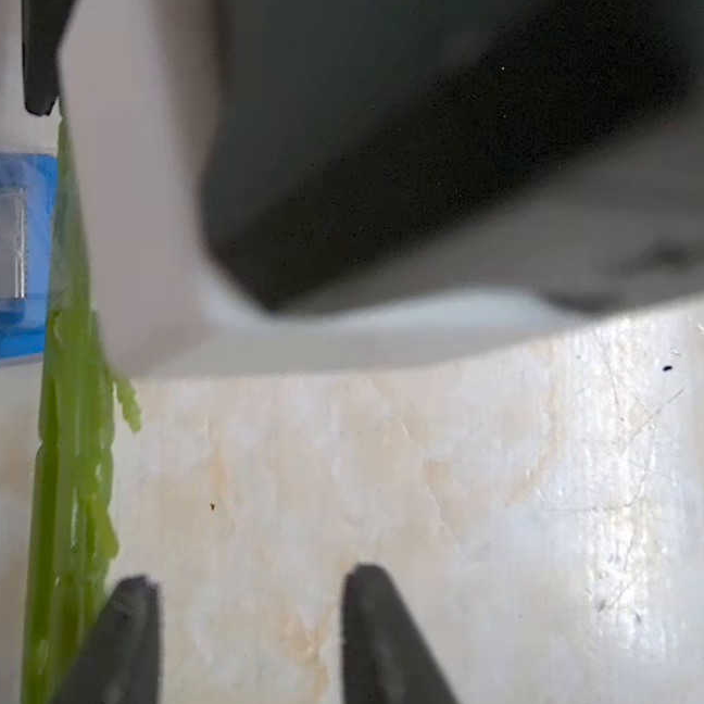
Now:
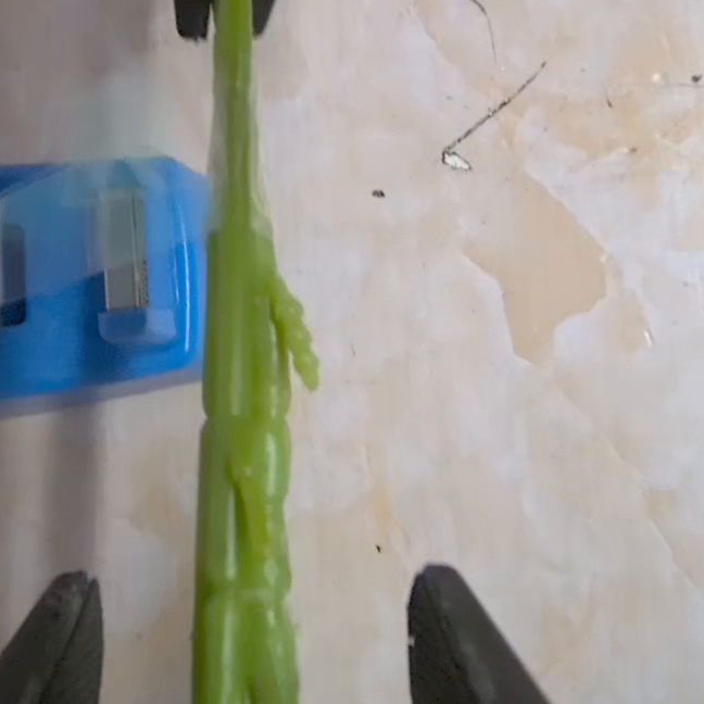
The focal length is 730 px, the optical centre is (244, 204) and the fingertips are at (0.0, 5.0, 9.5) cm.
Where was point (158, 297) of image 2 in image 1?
[34, 288]
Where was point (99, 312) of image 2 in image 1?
out of view
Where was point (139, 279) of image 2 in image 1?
[18, 271]
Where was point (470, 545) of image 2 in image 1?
[288, 504]
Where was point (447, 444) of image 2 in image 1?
[276, 420]
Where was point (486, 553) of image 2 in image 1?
[300, 510]
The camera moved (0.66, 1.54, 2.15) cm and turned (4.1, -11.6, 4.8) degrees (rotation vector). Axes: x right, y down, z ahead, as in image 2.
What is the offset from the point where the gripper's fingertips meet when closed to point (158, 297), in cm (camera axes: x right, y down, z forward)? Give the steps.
In image 1: (34, 288)
Lens distortion: small
Corrected for the turn = (34, 288) rotated by (-4.1, 11.6, -4.8) degrees = (195, 348)
Shift in y = 348 - 297 = 51 px
Pixels from centre = 348 - 204 = 144 px
Depth = (focal length · move down - pixels from centre · move ahead) / shift = (730 · 1.54 - 144 · 2.15) / 51 = (1124.2 - 309.6) / 51 = 814.6 / 51 = 16.0 cm
Right of the camera = (x - centre x) · depth / focal length = (158 - 244) · 16.0 / 730 = -1.9 cm
Down from the camera = (y - centre y) · depth / focal length = (297 - 204) · 16.0 / 730 = 2.0 cm
Offset = (right, down, depth) - fingertips = (-1.9, 2.0, 16.0) - (0.0, 5.0, 9.5) = (-1.9, -3.0, 6.5) cm
Between the fingers? no
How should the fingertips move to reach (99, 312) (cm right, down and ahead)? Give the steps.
In image 1: out of view, so can't triangulate
Depth ≈ 17.0 cm
Right of the camera ≈ -3.4 cm
Down from the camera ≈ 2.3 cm
Offset = (right, down, depth) - fingertips = (-3.4, 2.3, 17.0) - (0.0, 5.0, 9.5) = (-3.4, -2.7, 7.5) cm
Between the fingers? no
